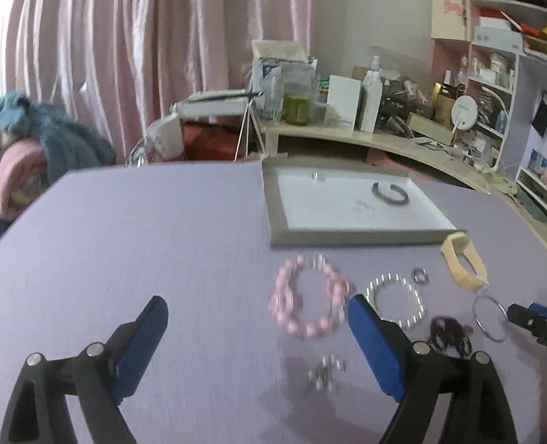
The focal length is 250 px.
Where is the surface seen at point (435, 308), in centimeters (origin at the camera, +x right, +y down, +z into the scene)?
(17.3, 8.8, 20.5)

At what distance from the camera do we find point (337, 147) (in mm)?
831

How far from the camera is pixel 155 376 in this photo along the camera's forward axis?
140 mm

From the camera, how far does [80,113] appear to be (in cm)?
82.4

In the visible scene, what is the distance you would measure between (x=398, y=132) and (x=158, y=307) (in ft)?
3.404

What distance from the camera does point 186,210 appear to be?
0.314 metres

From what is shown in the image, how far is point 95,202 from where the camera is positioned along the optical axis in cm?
32.2

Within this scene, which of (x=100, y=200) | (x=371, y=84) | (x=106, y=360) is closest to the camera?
(x=106, y=360)

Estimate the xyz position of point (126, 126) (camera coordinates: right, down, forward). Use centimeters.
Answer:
(-64.6, -43.8, 89.2)

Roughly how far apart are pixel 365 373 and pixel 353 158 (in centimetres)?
76.5

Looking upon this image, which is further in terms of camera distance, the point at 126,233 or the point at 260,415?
the point at 126,233

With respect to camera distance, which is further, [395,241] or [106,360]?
[395,241]

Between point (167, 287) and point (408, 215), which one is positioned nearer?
point (167, 287)

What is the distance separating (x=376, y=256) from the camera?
0.266 m

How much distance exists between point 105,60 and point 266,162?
97.3 cm

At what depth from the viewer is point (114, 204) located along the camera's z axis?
321 millimetres

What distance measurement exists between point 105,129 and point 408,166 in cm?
127.1

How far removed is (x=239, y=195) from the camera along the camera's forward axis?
35.2 centimetres

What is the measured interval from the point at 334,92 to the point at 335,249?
2.210 feet

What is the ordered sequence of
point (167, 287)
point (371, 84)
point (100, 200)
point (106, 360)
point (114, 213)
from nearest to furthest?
point (106, 360)
point (167, 287)
point (114, 213)
point (100, 200)
point (371, 84)

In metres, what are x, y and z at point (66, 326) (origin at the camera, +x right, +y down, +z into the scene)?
(-0.195, 0.097, 0.153)

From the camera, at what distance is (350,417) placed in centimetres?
12.6

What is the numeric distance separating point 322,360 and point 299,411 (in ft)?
0.150
